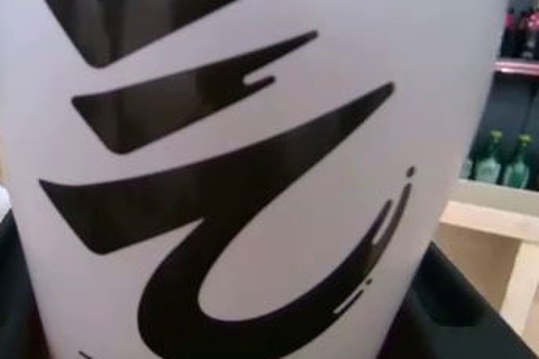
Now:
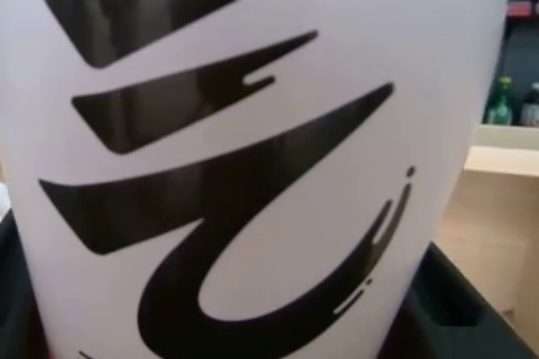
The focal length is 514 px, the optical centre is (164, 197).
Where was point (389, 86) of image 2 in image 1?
on the gripper
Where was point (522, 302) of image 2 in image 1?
hidden
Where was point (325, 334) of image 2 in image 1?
on the gripper
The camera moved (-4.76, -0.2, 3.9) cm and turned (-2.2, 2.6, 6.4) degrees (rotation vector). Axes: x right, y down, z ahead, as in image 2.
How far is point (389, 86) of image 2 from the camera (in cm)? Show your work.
In image 1: it moves with the camera, so can't triangulate
Depth by eye: about 5.3 cm
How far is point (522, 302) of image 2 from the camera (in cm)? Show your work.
In image 1: hidden, so can't triangulate
Depth by eye: about 45.0 cm
